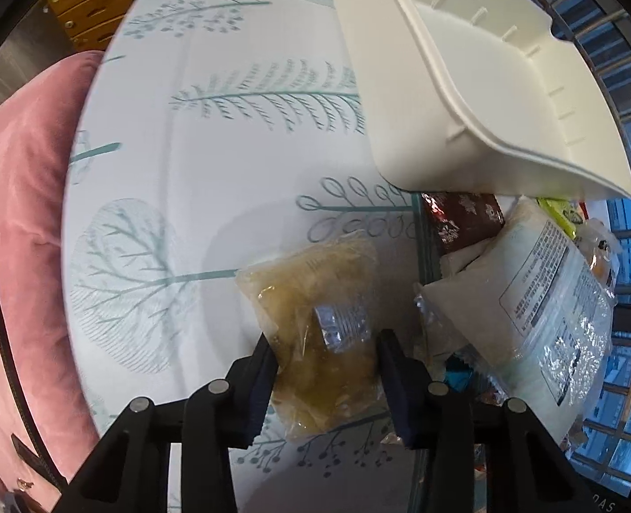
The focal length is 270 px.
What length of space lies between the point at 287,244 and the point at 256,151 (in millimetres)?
55

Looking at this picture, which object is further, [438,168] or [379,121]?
[379,121]

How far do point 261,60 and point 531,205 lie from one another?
0.21 meters

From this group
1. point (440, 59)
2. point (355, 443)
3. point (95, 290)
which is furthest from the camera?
point (355, 443)

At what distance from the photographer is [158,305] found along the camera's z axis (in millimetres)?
126

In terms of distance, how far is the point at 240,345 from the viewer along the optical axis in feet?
0.43

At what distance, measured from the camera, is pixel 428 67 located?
71 mm

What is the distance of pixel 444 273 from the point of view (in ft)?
0.47

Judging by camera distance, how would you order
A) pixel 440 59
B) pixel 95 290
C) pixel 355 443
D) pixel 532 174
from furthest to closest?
pixel 355 443, pixel 95 290, pixel 532 174, pixel 440 59

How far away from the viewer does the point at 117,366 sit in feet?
0.39

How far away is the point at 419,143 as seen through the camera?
0.10m

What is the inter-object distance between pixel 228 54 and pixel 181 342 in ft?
0.60

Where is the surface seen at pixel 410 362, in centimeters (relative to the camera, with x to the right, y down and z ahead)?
(3.3, 3.7, 8.7)

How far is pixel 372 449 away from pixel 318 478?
1.58 inches

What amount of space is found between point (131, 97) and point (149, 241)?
10.4 cm

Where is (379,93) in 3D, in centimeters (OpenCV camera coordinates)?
(3.2, -8.2, 11.8)

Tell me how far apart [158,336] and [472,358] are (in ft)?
0.54

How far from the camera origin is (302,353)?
101 mm

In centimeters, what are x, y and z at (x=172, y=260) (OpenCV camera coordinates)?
(-7.5, 0.2, 12.9)

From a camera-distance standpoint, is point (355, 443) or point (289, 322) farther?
point (355, 443)

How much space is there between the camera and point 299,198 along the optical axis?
14.4 cm

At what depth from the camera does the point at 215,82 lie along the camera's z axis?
0.460 ft

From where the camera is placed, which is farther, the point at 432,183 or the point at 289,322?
the point at 432,183
